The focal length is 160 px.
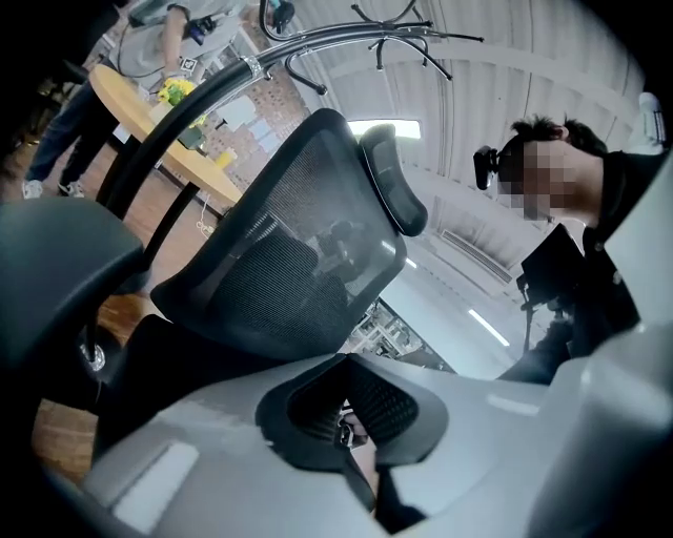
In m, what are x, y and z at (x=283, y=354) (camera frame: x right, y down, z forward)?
(-0.144, 0.207, 0.359)

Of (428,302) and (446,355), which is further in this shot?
(428,302)

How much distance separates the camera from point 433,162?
176.5 cm

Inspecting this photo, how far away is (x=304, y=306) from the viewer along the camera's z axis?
0.345m

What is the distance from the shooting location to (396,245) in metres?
0.477

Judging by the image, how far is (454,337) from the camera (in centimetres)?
306.5

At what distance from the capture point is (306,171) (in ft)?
0.849

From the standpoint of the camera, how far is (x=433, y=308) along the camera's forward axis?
3.479 meters

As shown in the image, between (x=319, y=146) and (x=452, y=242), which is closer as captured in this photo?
(x=319, y=146)

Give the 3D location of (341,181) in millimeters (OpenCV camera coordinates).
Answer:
(0, -193, 309)

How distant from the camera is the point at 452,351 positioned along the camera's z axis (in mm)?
2954

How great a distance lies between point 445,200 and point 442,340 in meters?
2.969

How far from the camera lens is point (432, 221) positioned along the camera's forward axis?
2.605 m

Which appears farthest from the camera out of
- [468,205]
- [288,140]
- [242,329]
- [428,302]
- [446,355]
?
[428,302]

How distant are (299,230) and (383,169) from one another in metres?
0.264

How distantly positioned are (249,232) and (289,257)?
8.7 centimetres

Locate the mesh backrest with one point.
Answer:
[289, 247]

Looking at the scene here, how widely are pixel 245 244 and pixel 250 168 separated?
259.0 cm
